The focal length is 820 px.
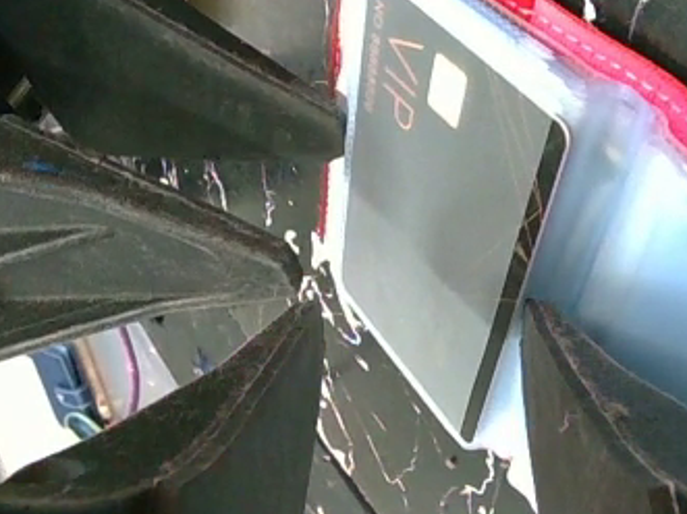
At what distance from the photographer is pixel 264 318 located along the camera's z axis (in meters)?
0.315

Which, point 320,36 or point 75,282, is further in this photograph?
point 320,36

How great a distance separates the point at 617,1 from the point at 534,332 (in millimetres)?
53

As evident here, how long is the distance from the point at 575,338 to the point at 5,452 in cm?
273.0

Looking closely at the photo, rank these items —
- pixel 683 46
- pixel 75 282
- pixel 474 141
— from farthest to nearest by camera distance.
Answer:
pixel 75 282
pixel 474 141
pixel 683 46

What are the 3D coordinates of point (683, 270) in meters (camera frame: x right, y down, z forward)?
(0.048, 0.002, 0.110)

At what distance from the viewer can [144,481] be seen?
72 millimetres

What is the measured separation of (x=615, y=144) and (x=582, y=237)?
0.018m

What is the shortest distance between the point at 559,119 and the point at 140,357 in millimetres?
493

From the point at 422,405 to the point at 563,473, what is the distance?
0.117 m

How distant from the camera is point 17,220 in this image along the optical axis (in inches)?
6.05

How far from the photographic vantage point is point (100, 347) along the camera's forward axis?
731 mm

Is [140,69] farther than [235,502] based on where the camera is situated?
Yes

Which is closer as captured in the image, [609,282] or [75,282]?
[609,282]

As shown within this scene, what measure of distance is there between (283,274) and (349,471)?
6.00 inches

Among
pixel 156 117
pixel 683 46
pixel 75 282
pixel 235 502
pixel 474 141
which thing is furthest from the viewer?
pixel 156 117

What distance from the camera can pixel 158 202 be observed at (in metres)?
0.148

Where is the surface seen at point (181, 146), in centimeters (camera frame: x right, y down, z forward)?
(-3.7, -2.6, 19.4)

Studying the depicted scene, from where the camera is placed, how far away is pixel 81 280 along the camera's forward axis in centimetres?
16.8

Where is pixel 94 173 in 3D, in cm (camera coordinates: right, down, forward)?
(-4.3, -1.5, 14.6)

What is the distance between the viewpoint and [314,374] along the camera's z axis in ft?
0.458

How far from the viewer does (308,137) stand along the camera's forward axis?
0.180 metres

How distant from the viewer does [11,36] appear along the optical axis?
0.596ft
